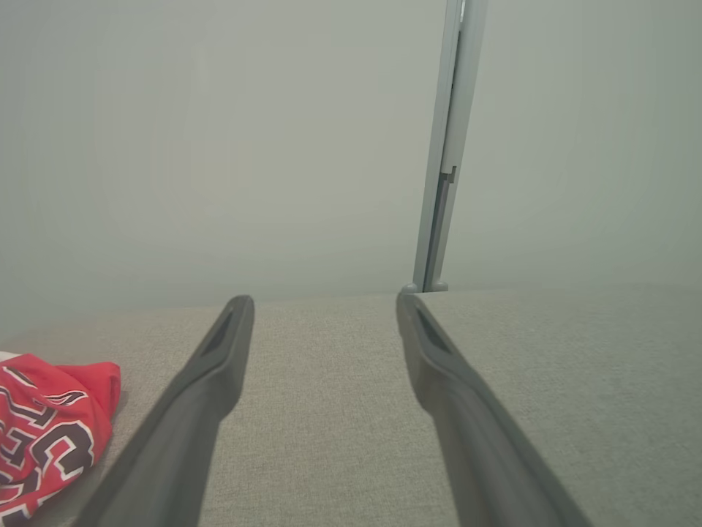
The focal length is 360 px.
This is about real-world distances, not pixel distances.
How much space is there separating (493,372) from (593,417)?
0.283 ft

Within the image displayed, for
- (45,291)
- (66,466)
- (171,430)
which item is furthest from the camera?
(45,291)

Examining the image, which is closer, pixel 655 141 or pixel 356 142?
pixel 356 142

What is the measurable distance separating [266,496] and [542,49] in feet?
2.725

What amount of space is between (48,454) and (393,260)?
2.234 feet

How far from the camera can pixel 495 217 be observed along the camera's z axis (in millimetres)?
821

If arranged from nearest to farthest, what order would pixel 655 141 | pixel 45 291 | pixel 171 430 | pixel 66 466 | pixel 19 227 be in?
1. pixel 171 430
2. pixel 66 466
3. pixel 19 227
4. pixel 45 291
5. pixel 655 141

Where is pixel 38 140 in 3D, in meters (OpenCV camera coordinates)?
(-0.522, -0.208, 0.564)

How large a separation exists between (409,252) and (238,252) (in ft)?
1.217

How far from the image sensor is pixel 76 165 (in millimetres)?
594

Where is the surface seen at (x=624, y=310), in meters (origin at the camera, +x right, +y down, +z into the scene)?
(0.369, 0.064, 0.493)

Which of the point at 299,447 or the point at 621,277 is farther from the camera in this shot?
the point at 621,277

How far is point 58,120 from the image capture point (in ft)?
1.841

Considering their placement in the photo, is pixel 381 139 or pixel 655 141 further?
pixel 655 141

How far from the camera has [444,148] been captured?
0.747m

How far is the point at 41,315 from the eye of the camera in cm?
67.7

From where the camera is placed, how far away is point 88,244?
2.128 ft

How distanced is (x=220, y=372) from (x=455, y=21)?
0.756 m

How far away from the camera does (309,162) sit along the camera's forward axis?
0.686 meters

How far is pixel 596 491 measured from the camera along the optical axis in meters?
0.245

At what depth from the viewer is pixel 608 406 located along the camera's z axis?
0.317 meters

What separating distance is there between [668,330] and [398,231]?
472 millimetres

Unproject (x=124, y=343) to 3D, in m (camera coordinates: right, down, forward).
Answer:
(-0.260, 0.092, 0.391)
